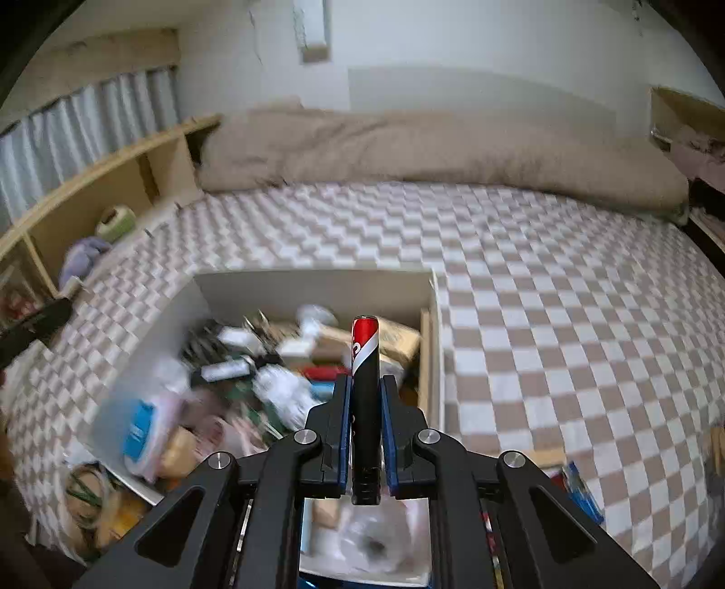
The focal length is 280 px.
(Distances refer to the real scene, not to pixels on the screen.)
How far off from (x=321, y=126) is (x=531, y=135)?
68.8 cm

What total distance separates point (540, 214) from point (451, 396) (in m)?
0.580

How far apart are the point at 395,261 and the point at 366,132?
590 mm

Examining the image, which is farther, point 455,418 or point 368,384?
point 455,418

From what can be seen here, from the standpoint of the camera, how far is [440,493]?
0.055 m

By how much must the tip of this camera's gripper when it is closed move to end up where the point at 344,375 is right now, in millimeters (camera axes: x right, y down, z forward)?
(-10, -10, -14)

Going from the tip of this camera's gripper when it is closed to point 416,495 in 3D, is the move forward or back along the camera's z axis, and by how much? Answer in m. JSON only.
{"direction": "back", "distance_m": 0.063}

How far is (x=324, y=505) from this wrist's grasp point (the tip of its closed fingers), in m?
0.156

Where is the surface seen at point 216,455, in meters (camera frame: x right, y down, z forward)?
(-0.042, 0.040, 0.063)

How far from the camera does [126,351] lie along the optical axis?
35.9cm

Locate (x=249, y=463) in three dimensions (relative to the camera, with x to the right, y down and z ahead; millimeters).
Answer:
(-34, 44, 68)

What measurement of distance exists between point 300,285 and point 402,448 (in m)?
0.260

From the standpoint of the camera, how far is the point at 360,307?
0.316 meters

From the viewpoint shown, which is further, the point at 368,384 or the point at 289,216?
the point at 289,216

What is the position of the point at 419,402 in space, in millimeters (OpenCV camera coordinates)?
(47, 77, 229)

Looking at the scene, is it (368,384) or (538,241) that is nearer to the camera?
(368,384)

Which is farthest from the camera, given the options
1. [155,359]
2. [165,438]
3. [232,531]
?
[155,359]

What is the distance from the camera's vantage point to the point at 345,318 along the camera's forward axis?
1.082 feet

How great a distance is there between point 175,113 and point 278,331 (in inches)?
56.23

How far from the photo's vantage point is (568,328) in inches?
13.18

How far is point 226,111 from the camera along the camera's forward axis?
0.887 meters

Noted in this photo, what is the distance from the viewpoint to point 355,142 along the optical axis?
2.564ft

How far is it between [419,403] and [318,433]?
163mm

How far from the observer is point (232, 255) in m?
0.554

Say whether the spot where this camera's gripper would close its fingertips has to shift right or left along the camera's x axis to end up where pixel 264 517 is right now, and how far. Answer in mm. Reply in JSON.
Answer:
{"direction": "left", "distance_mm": 23}

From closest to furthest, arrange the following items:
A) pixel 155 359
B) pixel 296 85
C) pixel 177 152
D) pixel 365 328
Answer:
pixel 365 328 → pixel 155 359 → pixel 177 152 → pixel 296 85

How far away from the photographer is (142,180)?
0.802 metres
